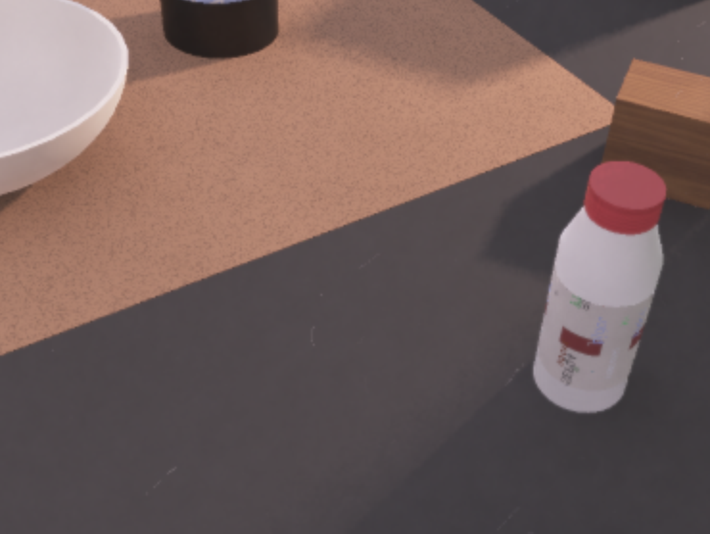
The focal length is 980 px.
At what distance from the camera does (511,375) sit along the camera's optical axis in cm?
44.7

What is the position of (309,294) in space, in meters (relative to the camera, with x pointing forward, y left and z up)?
(0.484, 0.022, -0.013)

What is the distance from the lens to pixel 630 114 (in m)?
0.518

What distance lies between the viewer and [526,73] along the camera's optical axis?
634mm

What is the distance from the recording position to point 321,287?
0.488 metres

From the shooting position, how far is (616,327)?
394 mm

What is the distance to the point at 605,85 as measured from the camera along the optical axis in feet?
2.059

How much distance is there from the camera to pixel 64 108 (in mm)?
579

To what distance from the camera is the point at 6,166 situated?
1.569ft

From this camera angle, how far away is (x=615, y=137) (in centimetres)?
53.2

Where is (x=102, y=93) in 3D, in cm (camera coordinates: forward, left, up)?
(56.2, 14.1, 9.8)
